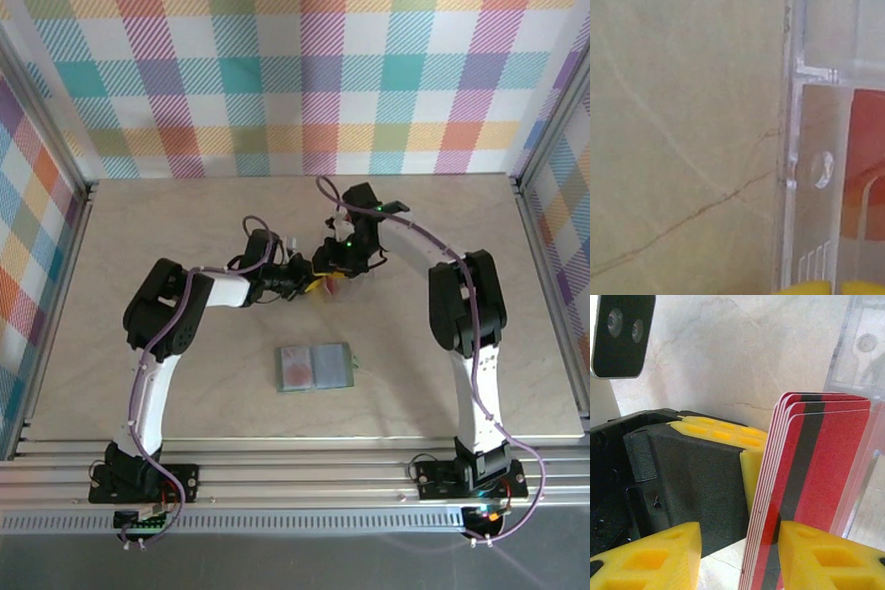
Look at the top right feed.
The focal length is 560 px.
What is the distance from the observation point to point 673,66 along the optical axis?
7.1 centimetres

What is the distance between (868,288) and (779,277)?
0.064ft

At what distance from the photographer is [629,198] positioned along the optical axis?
0.231ft

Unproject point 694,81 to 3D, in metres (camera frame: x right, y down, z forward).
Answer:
(-0.005, -0.009, 0.075)

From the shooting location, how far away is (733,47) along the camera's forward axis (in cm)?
8.0

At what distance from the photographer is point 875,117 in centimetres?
8.7

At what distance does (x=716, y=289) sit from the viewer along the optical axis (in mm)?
88

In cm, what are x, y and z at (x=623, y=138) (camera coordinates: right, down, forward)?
(-1.3, -0.1, 6.8)

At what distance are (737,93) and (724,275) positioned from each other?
2.8 centimetres

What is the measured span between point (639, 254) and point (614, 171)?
0.48 inches

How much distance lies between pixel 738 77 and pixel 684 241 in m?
0.024

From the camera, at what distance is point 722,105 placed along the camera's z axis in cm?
8.0

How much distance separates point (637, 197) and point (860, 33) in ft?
0.144

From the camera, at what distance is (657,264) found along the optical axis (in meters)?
0.076

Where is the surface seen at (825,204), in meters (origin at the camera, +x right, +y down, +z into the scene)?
(0.015, 0.010, 0.095)

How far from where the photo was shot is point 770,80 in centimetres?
8.8

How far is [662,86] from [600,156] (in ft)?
0.037

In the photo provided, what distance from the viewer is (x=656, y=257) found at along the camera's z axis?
76 millimetres
